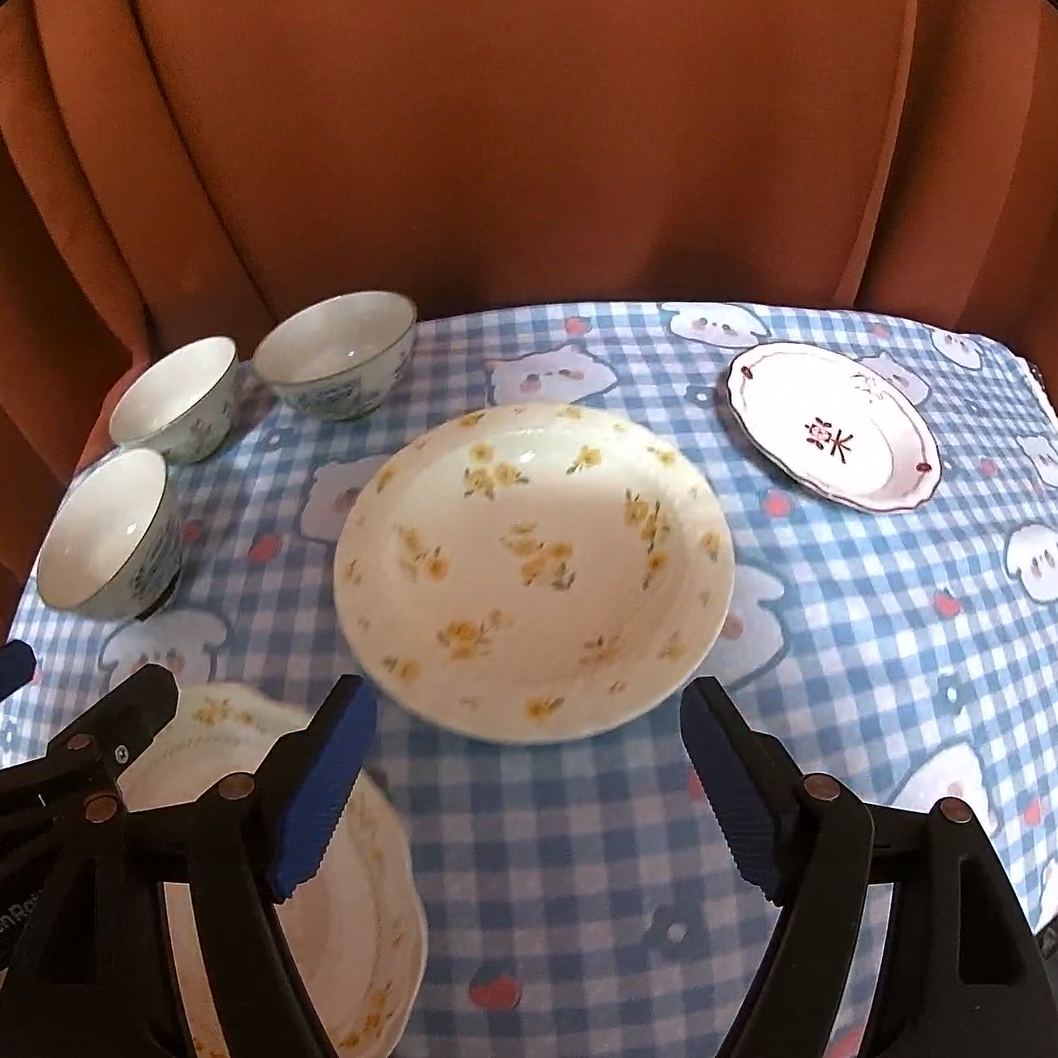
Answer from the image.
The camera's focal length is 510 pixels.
The real-world width of the round yellow-flowered plate at (532, 569) is close to twenty centimetres.
The range from the camera to the round yellow-flowered plate at (532, 569) is twenty-eight centimetres.
The small red-rimmed plate at (839, 428) is at a depth of thirty-three centimetres.
From the small red-rimmed plate at (839, 428) to the round yellow-flowered plate at (532, 569) it is twenty-seven centimetres.
